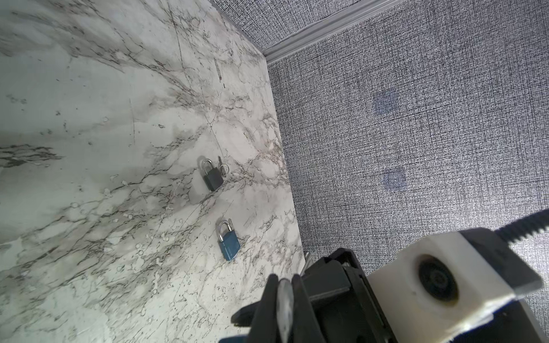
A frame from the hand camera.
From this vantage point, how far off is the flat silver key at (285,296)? 7.5 centimetres.
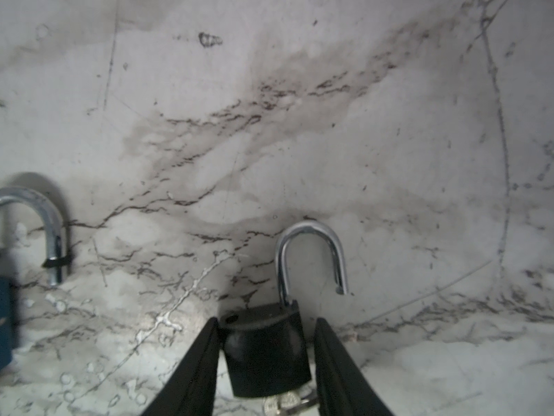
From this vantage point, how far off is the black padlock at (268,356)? 8.4 centimetres.
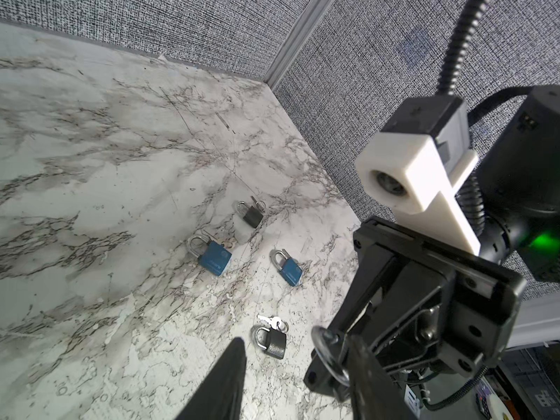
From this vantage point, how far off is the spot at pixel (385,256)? 14.8 centimetres.
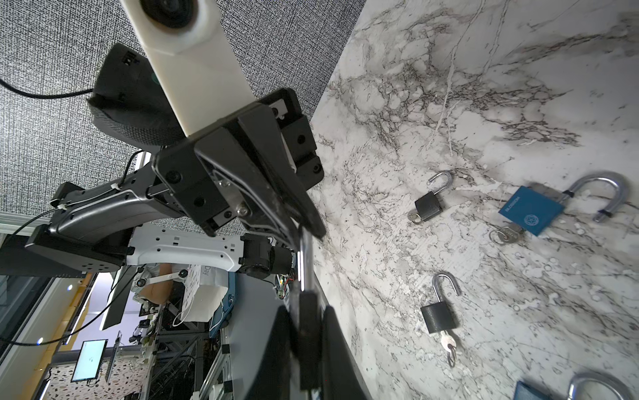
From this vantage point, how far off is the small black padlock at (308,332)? 7.6 centimetres.
